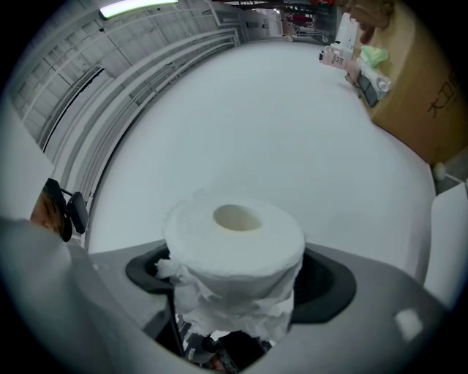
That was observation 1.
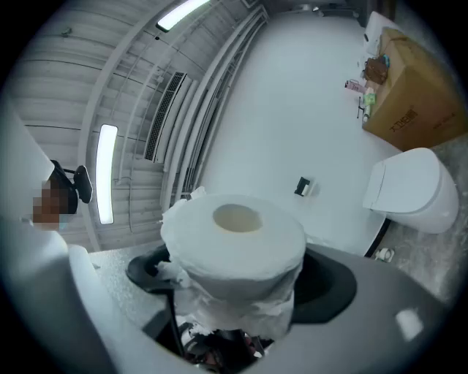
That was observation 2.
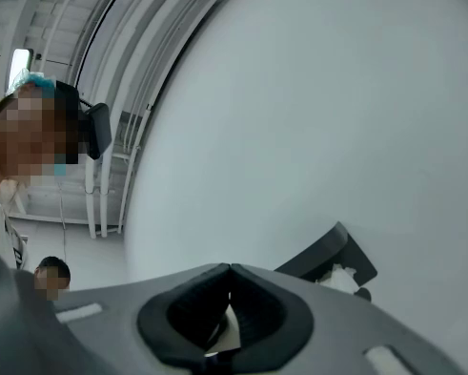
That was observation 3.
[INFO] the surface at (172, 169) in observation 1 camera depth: 45.9 centimetres
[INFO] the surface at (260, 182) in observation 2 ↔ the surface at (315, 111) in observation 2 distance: 115.8 centimetres
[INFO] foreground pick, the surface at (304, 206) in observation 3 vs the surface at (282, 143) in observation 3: The surface at (304, 206) in observation 3
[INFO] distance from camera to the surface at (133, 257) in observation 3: 120.8 centimetres
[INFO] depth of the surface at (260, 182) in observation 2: 141.8 centimetres
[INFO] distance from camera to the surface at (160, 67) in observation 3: 106.6 centimetres
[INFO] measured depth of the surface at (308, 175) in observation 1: 29.7 centimetres
